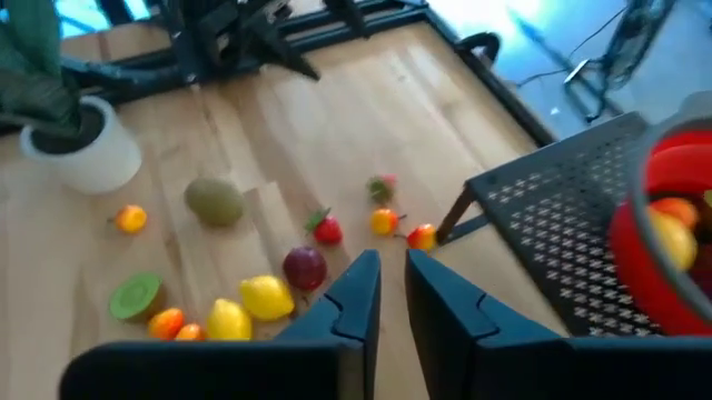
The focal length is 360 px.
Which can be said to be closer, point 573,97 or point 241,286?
point 241,286

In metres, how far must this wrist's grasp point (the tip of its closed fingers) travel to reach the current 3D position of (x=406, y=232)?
0.339

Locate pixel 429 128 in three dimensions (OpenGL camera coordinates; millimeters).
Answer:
(98, 106, -533)

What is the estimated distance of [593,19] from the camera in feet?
7.164

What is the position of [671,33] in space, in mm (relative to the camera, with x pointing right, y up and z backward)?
(1827, 989, -2120)

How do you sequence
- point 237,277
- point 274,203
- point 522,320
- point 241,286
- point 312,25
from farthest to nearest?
point 312,25, point 274,203, point 237,277, point 241,286, point 522,320

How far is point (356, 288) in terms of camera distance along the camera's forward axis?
0.078 m

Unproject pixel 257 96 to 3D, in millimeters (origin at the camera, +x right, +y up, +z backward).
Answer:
(-162, 160, -552)

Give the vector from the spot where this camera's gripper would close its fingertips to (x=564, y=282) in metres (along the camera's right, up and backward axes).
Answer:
(0.145, -0.046, -0.169)

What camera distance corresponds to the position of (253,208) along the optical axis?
453mm

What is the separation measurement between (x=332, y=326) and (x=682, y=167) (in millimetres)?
348

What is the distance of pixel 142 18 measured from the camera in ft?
2.053

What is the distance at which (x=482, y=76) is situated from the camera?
1.916 feet

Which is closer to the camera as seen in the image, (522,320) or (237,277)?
(522,320)

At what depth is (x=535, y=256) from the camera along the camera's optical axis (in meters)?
0.288

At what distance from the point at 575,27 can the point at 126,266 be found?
2.572 m

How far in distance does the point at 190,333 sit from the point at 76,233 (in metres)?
0.209

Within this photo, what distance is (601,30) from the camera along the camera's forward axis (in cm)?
212.5

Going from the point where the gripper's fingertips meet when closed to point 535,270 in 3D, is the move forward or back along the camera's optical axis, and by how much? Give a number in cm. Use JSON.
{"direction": "forward", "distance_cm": 17.3}

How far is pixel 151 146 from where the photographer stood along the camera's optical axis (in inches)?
19.51

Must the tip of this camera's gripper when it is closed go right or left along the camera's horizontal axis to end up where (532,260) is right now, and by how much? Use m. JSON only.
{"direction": "right", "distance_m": 0.124}

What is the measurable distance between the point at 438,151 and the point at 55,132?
1.498 feet

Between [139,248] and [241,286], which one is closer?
[241,286]

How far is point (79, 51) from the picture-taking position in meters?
0.578

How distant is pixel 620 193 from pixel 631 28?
5.448ft

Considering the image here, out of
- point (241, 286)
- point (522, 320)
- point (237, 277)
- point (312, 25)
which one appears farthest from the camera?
point (312, 25)

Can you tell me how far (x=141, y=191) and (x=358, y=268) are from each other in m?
0.465
